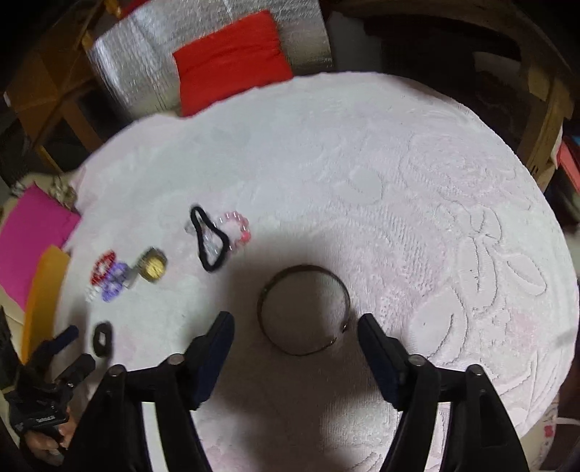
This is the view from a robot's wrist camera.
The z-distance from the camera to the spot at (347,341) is 13.0 cm.
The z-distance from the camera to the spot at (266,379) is 12.9 cm.
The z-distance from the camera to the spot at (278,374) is 13.0 cm.
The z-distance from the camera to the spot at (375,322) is 9.4 cm.
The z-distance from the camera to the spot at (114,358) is 16.2 cm.
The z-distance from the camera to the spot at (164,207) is 25.1 cm.
